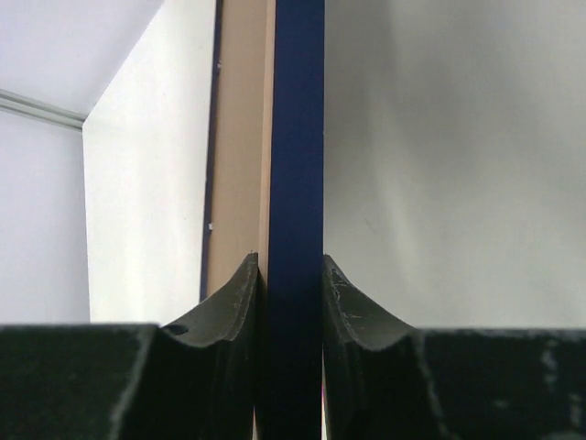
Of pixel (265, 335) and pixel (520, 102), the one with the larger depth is pixel (520, 102).
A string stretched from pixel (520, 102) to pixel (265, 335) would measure 23 centimeters.
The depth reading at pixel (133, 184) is 61 centimeters.
